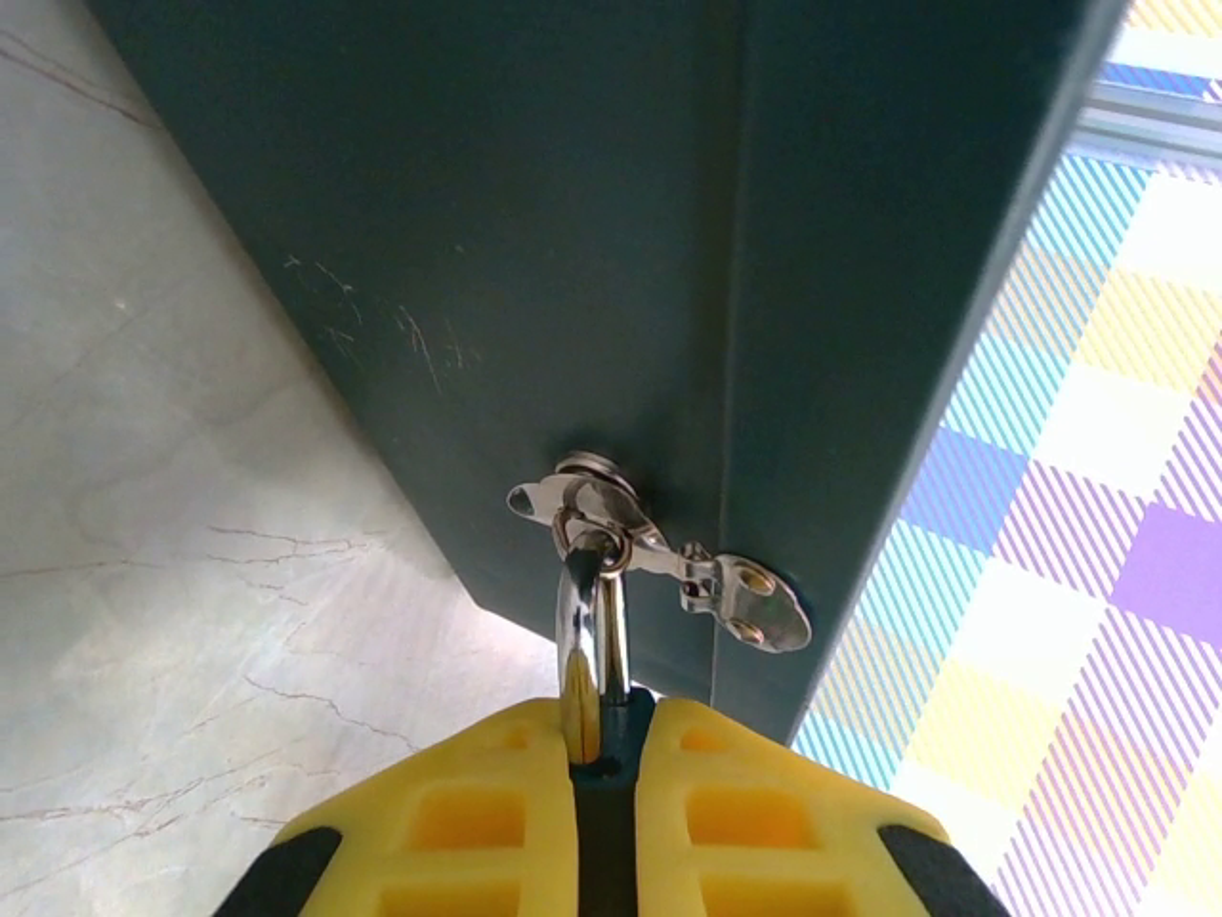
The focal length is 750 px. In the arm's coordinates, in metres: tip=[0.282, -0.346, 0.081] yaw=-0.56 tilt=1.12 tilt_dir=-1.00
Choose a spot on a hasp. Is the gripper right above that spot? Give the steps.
Hasp: pixel (659, 556)
Spot straight below the gripper: (250, 555)
Error right in the picture ≈ 0.021 m
Error up in the picture ≈ 0.012 m
Picture right, in the arm's axes = (cos(yaw), sin(yaw)) = (cos(-0.56), sin(-0.56)) = (0.847, -0.531)
Picture up, in the arm's axes = (-sin(yaw), cos(yaw)) = (0.531, 0.847)
Move = error right × picture right + error up × picture up = 0.021 × (0.847, -0.531) + 0.012 × (0.531, 0.847) = (0.024, -0.001) m
New position = tip + move = (0.282, -0.346) + (0.024, -0.001) = (0.306, -0.347) m
Length of the move = √(0.024² + (-0.001)²) = 0.024 m
Lined up (within 0.02 m)? 0.024 ≥ 0.02, so no
